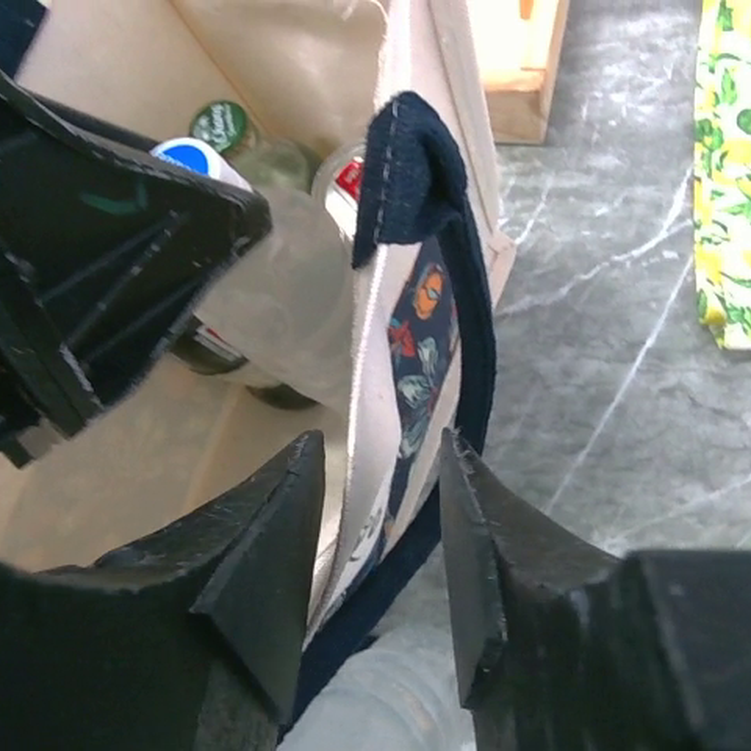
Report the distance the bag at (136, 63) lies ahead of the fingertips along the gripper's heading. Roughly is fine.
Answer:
0.17m
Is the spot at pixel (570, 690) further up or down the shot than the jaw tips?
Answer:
down
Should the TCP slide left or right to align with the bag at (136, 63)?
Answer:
left
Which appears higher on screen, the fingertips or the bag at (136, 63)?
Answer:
the bag at (136, 63)
